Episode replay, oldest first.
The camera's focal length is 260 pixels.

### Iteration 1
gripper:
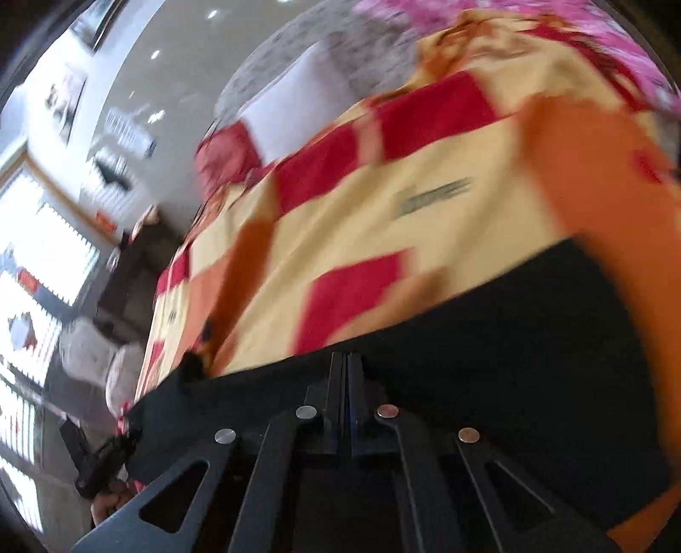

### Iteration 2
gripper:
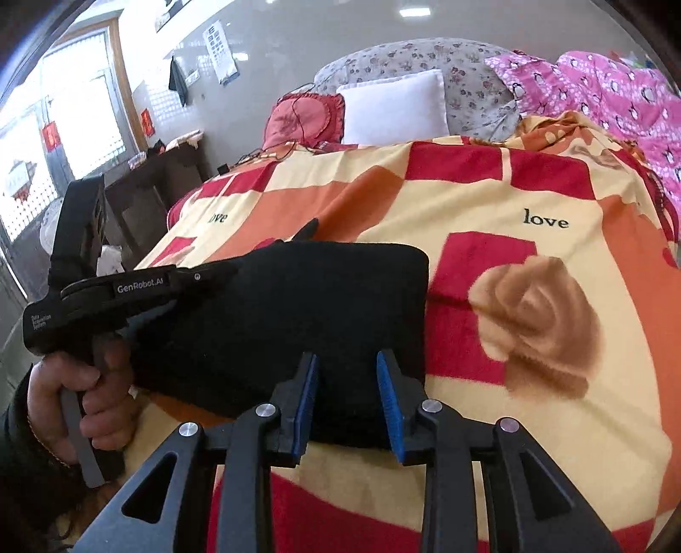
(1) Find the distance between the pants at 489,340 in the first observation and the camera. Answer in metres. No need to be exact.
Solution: 0.09 m

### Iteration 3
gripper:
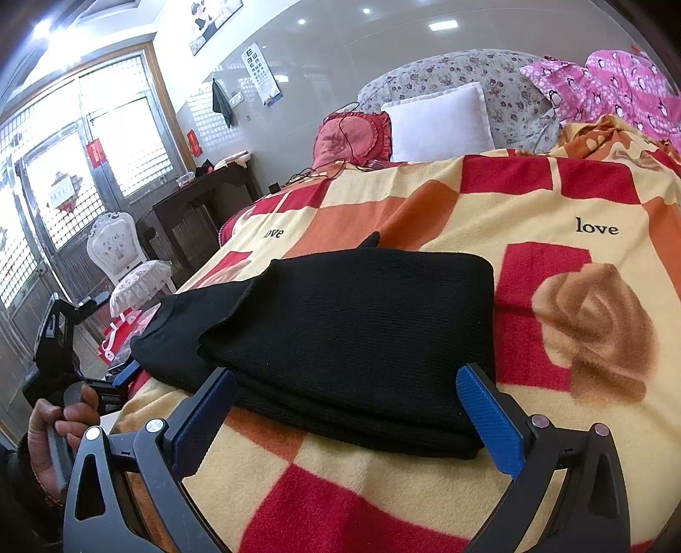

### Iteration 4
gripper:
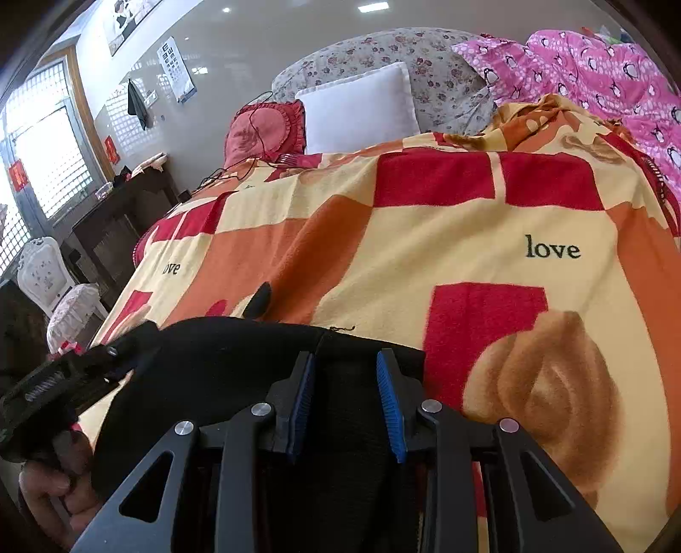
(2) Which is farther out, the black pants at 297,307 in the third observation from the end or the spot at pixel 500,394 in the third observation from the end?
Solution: the black pants at 297,307 in the third observation from the end
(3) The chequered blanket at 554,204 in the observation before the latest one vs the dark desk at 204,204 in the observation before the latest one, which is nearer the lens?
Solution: the chequered blanket
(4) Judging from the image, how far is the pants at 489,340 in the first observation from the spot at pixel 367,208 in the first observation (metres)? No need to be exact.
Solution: 0.15 m
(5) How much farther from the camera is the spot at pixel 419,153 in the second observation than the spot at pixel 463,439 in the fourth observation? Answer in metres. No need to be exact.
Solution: 0.23 m
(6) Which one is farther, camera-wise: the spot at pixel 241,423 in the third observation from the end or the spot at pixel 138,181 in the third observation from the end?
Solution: the spot at pixel 138,181 in the third observation from the end
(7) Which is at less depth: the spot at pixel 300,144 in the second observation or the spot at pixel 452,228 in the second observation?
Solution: the spot at pixel 452,228 in the second observation
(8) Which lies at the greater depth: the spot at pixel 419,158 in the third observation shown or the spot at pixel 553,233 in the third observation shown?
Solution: the spot at pixel 419,158 in the third observation shown
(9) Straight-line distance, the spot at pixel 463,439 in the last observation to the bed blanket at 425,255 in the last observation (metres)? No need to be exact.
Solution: 0.15 m
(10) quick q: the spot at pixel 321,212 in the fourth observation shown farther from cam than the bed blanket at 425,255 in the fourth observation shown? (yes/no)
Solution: yes
